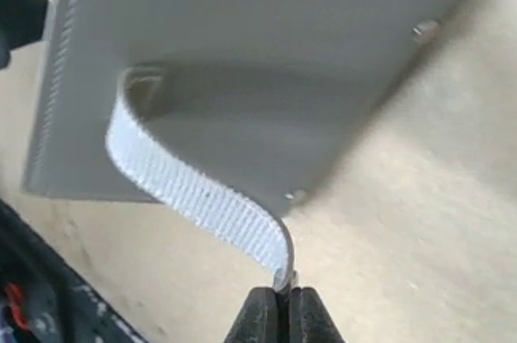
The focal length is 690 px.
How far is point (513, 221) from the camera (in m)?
0.167
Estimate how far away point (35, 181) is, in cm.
16.7
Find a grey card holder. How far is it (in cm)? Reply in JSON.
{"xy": [280, 18], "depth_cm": 14.5}
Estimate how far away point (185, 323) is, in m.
0.324
